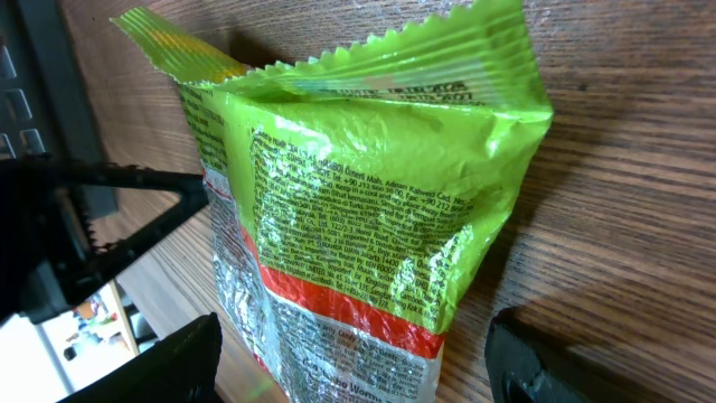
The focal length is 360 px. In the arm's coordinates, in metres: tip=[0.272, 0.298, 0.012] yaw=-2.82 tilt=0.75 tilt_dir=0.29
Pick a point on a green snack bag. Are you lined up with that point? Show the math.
Green snack bag: pixel (369, 143)
Spot straight below the gripper: (369, 321)
Error right in the picture ≈ 0.002 m
Error up in the picture ≈ 0.050 m
Picture right, in the arm's axes = (cos(yaw), sin(yaw)) = (cos(-2.82), sin(-2.82)) = (-0.949, -0.316)
Picture up, in the arm's axes = (-sin(yaw), cos(yaw)) = (0.316, -0.949)
Move = error right × picture right + error up × picture up = 0.002 × (-0.949, -0.316) + 0.050 × (0.316, -0.949) = (0.014, -0.048) m
Goal = tip + move = (0.272, 0.298) + (0.014, -0.048) = (0.286, 0.250) m
Length of the move = √(0.014² + (-0.048)²) = 0.050 m
Lined up (within 0.02 m)? 0.050 ≥ 0.02, so no
